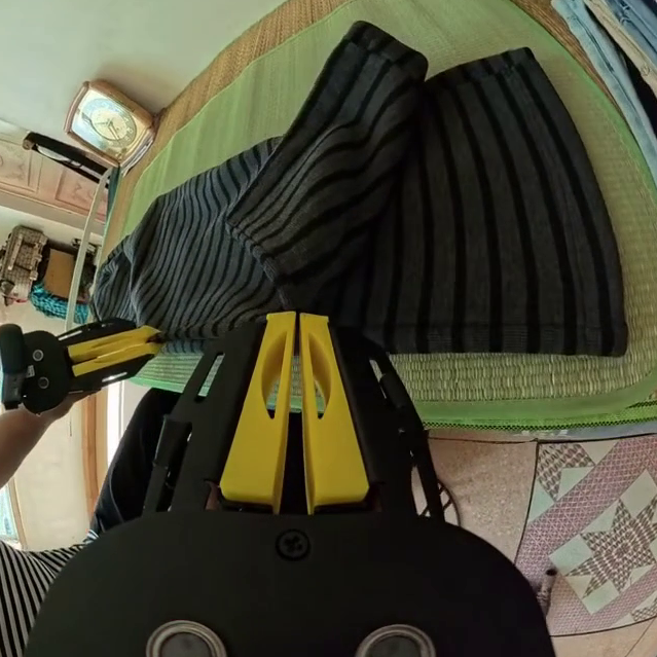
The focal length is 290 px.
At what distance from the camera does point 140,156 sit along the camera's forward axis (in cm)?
63.9

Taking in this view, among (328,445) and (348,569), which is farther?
(328,445)

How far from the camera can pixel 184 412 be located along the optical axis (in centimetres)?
7.2

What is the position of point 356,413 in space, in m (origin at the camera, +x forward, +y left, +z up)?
(0.078, -0.008, -0.023)

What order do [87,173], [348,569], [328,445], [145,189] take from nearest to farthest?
[348,569]
[328,445]
[145,189]
[87,173]

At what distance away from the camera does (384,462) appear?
6.7 cm

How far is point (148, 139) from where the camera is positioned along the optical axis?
0.61 metres

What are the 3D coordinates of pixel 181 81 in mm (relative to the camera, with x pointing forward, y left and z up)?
(534, 374, 664)

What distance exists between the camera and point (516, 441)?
0.56 metres

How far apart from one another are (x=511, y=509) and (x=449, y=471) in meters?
0.19

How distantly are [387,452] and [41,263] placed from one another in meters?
2.15

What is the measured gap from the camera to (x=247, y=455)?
2.54 inches

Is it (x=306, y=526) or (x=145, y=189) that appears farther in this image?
(x=145, y=189)

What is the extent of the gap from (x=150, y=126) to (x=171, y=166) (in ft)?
1.21

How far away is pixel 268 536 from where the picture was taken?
0.148ft

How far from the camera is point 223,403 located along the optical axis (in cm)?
7.5

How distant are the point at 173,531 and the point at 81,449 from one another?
110.70 inches

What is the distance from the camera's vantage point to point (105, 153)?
67.4cm

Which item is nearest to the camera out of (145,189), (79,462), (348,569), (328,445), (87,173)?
(348,569)

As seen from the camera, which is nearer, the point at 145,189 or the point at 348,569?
the point at 348,569

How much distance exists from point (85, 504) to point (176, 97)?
297.7 centimetres

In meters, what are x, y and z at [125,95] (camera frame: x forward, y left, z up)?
(0.526, 0.560, 0.675)

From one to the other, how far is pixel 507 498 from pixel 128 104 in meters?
1.43
